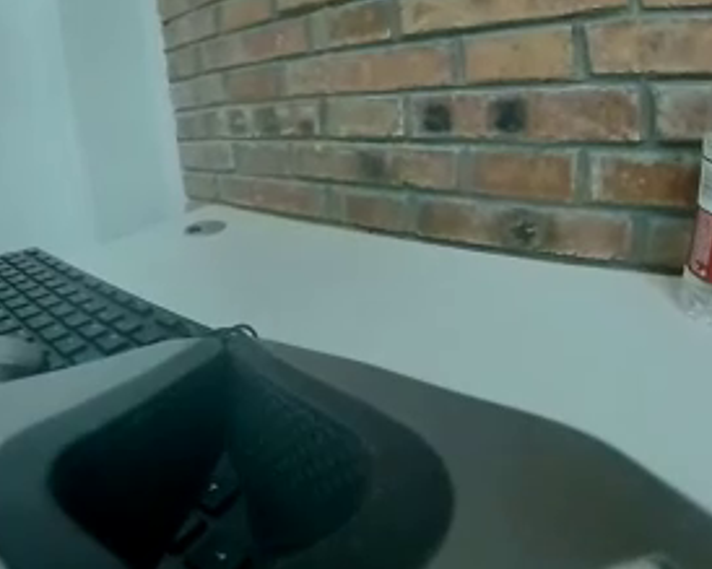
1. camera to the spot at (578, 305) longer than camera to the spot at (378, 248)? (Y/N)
N.
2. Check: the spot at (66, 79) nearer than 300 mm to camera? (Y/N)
N.
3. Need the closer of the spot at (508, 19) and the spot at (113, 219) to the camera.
The spot at (508, 19).
